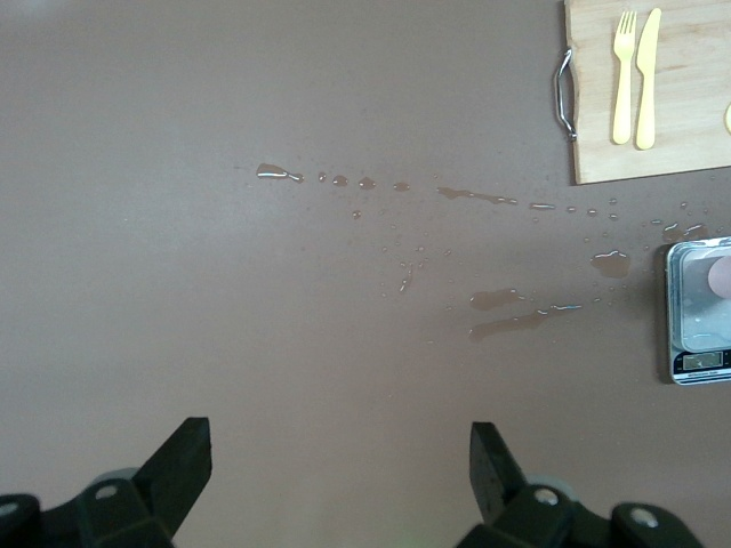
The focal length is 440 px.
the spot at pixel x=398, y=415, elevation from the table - 0.000 meters
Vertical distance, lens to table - 0.615 meters
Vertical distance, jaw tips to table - 0.461 meters
